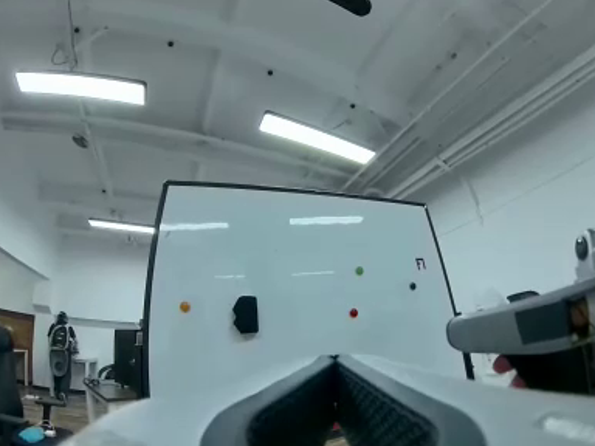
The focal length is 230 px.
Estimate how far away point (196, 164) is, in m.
2.980
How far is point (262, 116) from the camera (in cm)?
185.9
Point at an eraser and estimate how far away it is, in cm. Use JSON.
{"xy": [245, 316], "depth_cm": 65.2}
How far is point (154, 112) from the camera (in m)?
2.225
